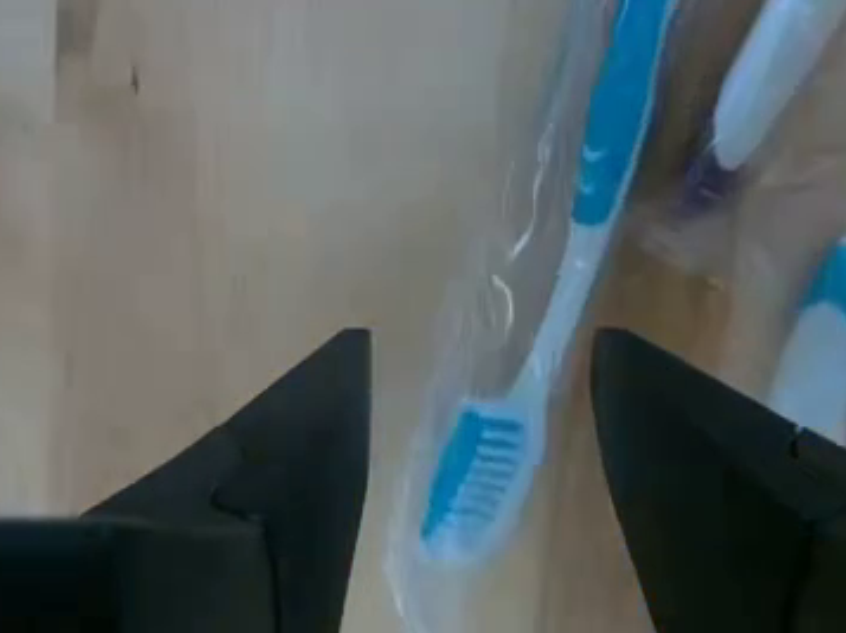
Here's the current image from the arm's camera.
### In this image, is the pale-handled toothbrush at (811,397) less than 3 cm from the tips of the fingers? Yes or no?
no

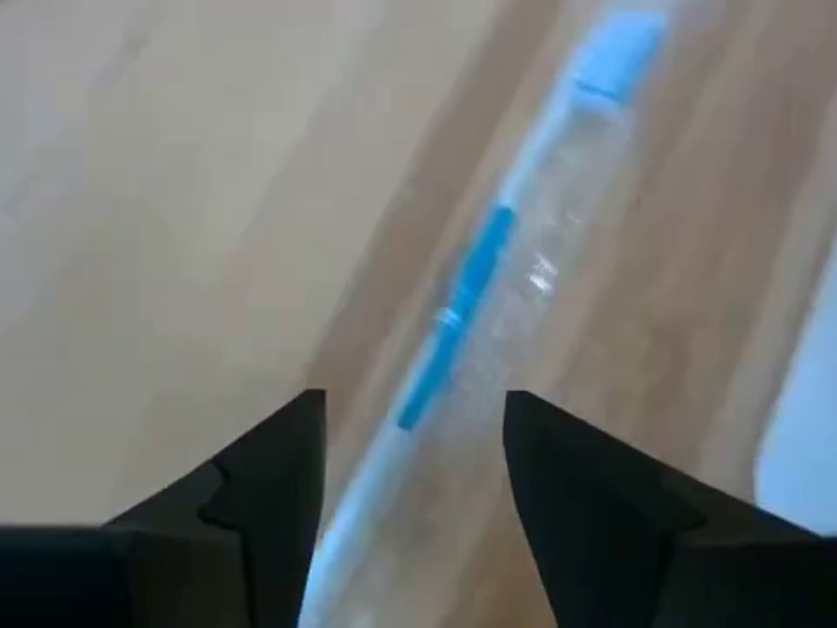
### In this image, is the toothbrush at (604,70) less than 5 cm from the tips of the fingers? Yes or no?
no

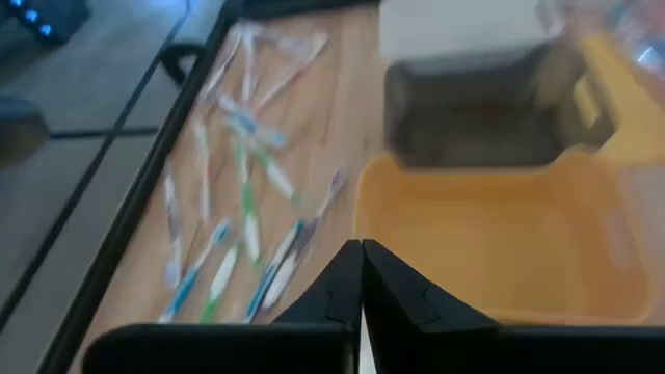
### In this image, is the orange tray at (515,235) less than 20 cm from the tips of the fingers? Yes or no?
no

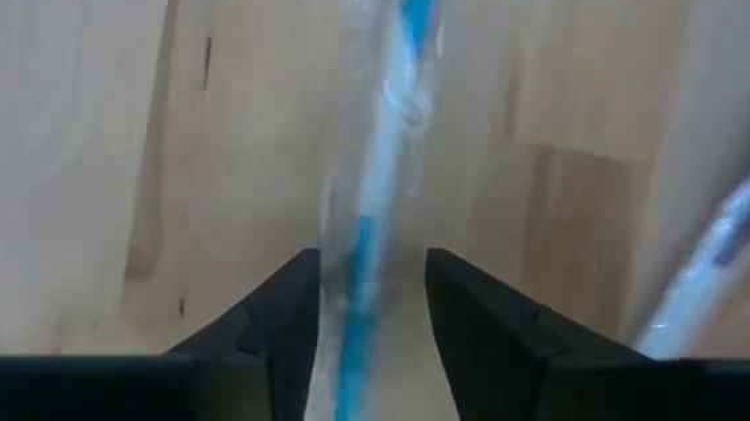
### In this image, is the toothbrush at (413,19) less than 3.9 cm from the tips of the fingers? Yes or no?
no

